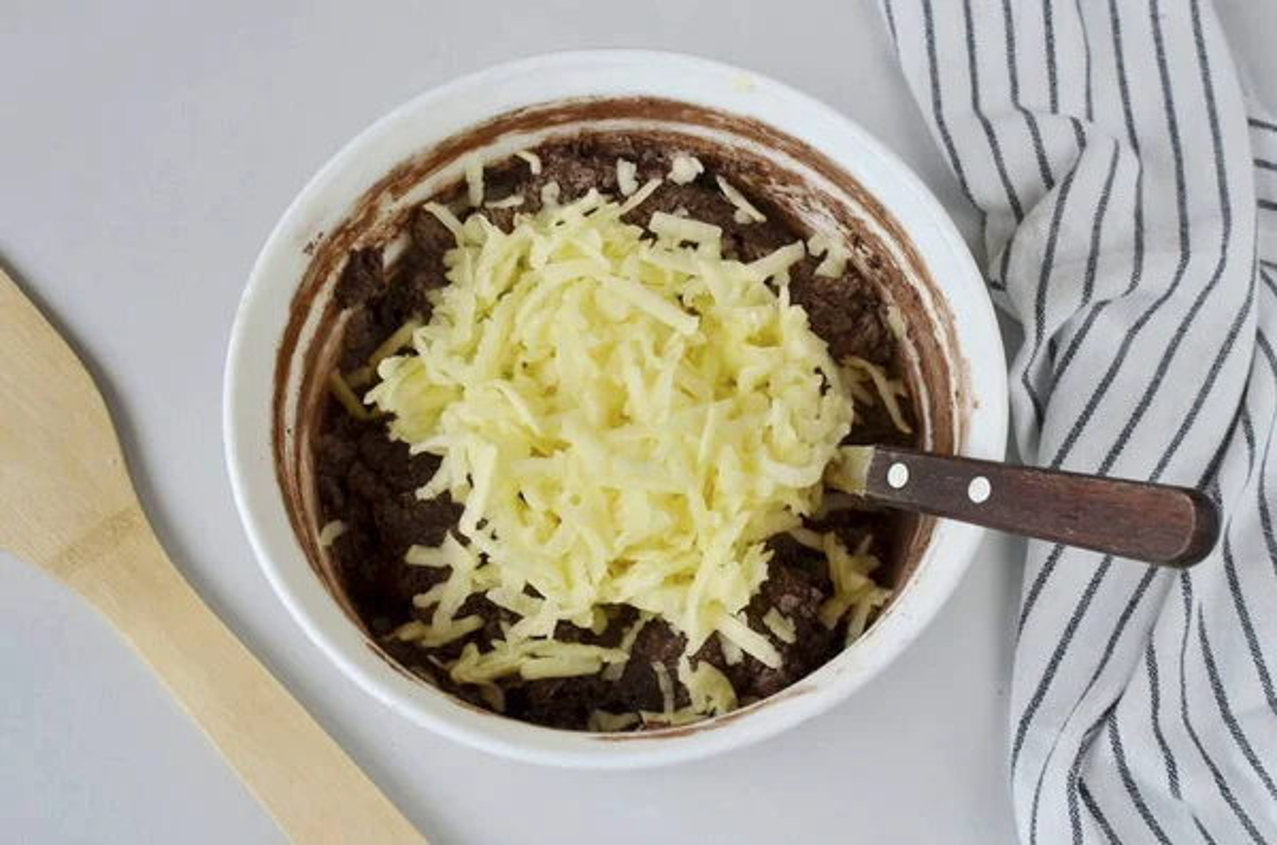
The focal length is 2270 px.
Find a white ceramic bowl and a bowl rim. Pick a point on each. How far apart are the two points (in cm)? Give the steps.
White ceramic bowl: at (552, 84), depth ≈ 71.8 cm
Bowl rim: at (550, 739), depth ≈ 66.8 cm
Gap in the image plane ≈ 20.1 cm
Depth gap = 71.8 − 66.8 = 5.0 cm
Distance = √(gap in the image plane² + depth gap²) = √(20.1² + 5.0²) = 20.7 cm
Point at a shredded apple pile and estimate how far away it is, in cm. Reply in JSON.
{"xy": [620, 439], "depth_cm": 68.9}
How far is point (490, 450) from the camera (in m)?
0.685
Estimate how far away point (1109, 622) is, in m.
0.742
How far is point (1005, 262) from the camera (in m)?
0.761
